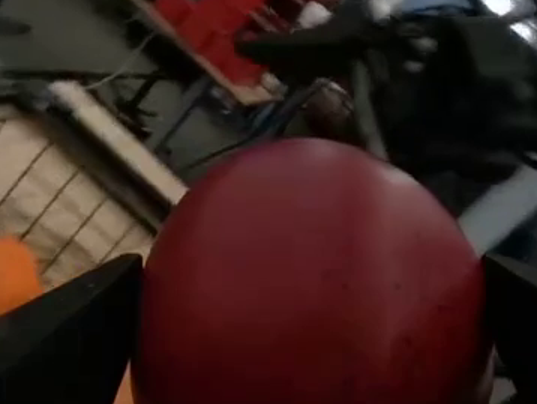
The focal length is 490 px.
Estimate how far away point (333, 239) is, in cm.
8.3
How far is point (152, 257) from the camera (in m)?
0.10
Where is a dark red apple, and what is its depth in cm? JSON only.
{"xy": [306, 302], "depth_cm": 8.1}
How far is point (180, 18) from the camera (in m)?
2.05
